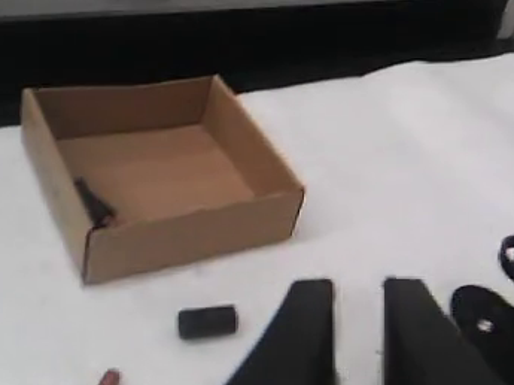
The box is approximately 158 millimeters in width.
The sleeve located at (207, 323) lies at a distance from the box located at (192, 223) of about 65 millimeters.
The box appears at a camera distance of 469 millimeters.
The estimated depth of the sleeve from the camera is 440 millimeters.
